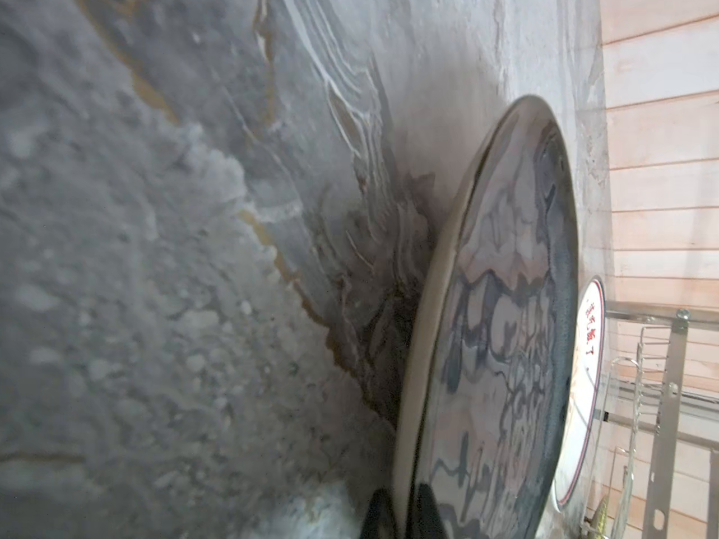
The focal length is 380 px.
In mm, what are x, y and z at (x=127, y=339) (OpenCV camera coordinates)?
(-37, 11, 65)

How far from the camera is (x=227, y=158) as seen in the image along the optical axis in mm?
75

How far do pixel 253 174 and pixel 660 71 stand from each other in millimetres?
413

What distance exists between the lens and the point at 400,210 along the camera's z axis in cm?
11.6

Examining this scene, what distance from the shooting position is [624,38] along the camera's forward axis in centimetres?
31.8

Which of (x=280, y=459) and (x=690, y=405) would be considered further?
(x=690, y=405)

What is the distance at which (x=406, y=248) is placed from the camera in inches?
4.68

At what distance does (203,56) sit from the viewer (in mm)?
71

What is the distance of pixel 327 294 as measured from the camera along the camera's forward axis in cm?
9.6

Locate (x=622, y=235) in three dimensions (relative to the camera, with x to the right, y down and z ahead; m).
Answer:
(0.366, -0.043, 0.487)

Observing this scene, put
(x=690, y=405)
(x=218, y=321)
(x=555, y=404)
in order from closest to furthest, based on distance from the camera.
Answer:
(x=218, y=321), (x=555, y=404), (x=690, y=405)

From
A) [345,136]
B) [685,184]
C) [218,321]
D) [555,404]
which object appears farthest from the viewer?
[685,184]

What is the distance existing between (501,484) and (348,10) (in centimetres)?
15.7

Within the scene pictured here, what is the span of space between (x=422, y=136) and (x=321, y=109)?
0.04 m

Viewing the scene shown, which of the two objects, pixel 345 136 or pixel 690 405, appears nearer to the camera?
pixel 345 136

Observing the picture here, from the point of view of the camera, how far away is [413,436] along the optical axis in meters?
0.08

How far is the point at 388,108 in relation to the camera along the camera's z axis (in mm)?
108

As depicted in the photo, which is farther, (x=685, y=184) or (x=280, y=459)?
(x=685, y=184)

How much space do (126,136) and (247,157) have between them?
20 mm

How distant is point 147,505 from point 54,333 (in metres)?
0.03

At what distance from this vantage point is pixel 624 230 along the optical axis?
0.48m

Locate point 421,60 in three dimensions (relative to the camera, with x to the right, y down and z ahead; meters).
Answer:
(0.020, -0.059, 0.118)
